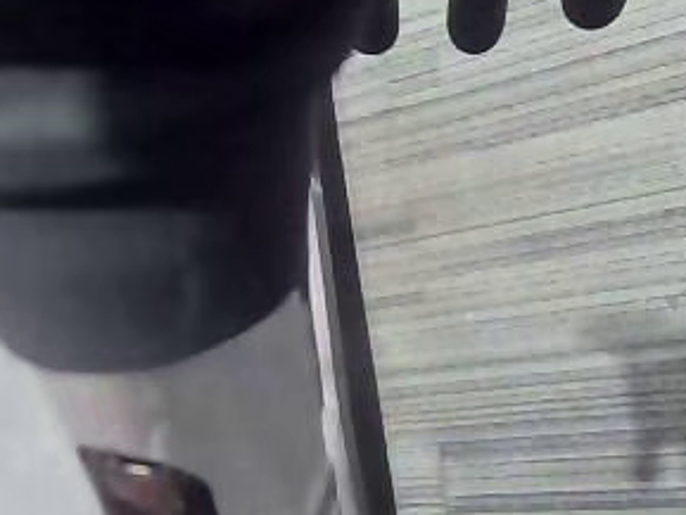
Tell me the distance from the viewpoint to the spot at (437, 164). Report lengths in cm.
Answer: 71.1 cm.
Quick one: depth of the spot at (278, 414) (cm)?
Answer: 6.7 cm.
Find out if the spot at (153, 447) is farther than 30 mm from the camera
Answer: Yep.
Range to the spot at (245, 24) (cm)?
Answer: 4.8 cm.
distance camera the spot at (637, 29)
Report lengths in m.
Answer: 0.622 m.
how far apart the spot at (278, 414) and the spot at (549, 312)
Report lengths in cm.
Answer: 61.2 cm.
